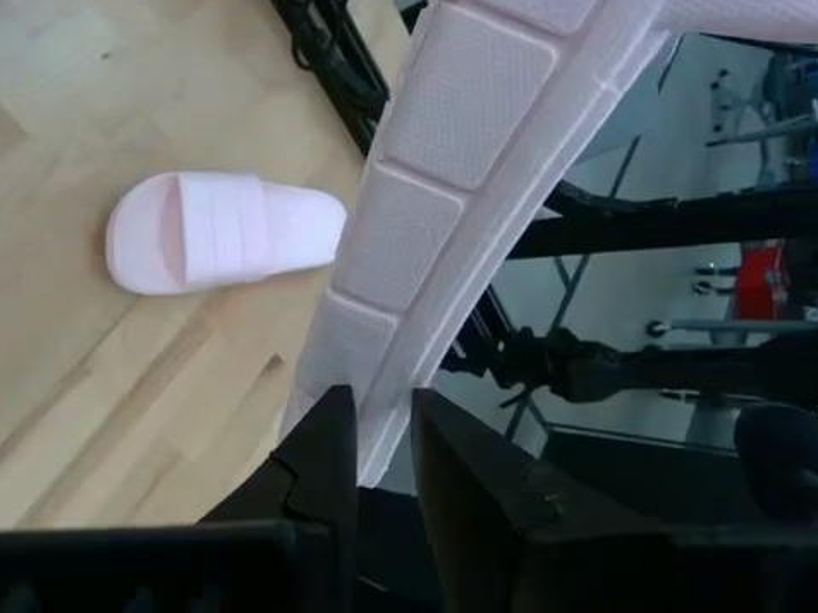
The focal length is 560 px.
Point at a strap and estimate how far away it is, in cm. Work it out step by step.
Position in the image: (227, 244)
Edge pixels: (221, 173), (228, 281)
Size in the image = sqrt((228 - 221)^2 + (281 - 173)^2) = 108 px
Real size: about 9.0 cm
Distance = focal length * real size / size in the image = 560 * 9.0 / 108 = 46.7 cm
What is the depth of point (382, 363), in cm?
11.7
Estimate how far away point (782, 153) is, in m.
5.477
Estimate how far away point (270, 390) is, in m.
0.560
